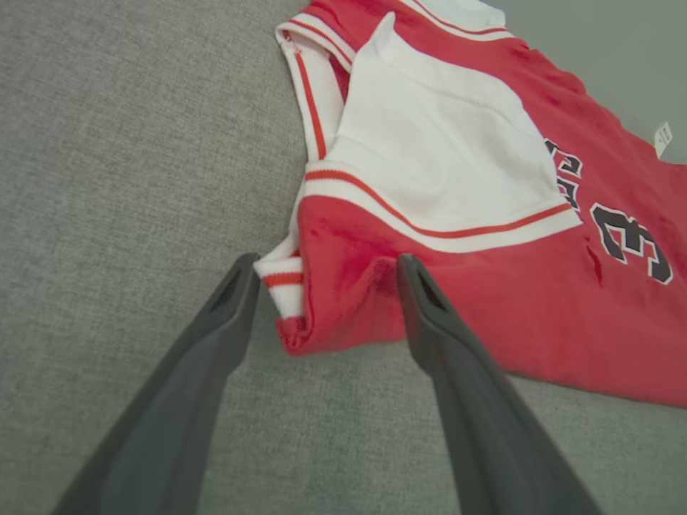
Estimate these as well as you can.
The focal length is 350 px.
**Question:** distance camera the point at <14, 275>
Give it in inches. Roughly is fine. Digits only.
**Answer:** 4

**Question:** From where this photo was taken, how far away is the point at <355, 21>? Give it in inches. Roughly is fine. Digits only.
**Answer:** 7

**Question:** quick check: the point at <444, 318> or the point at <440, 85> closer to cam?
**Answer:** point at <444, 318>

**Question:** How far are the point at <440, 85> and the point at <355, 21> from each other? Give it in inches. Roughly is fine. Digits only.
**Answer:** 2

